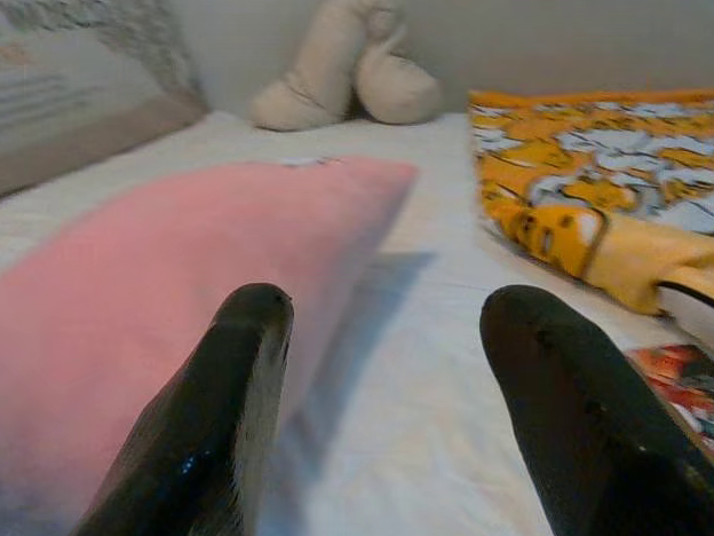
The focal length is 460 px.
Prompt: Next, the distance between the surface at [562, 117] and the surface at [498, 332].
Response: ~1053 mm

Prompt: Compute the depth of the surface at [538, 376] in camera coordinates.
Response: ~79 mm

Prompt: How far into the scene is the surface at [498, 332], counting from the camera?
Response: ~99 mm

Prompt: The surface at [538, 376] is how far from the surface at [50, 38]?
Response: ~1181 mm

Prompt: Where along the depth axis is the surface at [499, 465], counting from the camera?
Response: ~280 mm

Prompt: Please tell me the depth of the surface at [50, 38] as seen from the camera.
Response: ~936 mm

